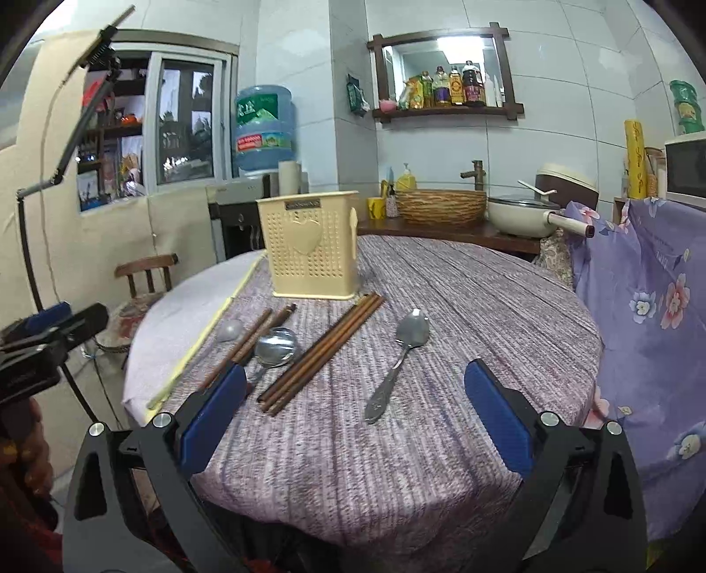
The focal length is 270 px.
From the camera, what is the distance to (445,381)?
218mm

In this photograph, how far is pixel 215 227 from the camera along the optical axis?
111.5cm

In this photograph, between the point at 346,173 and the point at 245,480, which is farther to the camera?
the point at 346,173

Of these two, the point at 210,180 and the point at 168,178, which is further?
the point at 210,180

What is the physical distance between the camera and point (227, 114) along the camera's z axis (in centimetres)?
104.7

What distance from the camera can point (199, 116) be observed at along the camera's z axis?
3.204 ft

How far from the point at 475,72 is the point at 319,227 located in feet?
3.888

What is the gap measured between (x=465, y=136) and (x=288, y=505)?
1424 mm

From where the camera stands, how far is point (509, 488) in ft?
0.378

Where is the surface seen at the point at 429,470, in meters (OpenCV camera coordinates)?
(0.048, 0.117, 0.137)

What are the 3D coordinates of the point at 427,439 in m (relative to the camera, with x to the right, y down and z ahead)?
(0.052, 0.108, 0.163)

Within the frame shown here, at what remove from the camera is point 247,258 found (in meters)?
0.665

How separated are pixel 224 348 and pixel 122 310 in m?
0.676

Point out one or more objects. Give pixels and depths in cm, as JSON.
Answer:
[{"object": "holder", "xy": [311, 244], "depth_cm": 37.8}, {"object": "bench", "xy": [463, 299], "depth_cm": 37.7}]

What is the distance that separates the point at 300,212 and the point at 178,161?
1038 millimetres

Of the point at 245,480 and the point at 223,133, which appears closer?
the point at 245,480

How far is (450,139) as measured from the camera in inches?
44.87

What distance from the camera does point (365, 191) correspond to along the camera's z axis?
1.287 meters
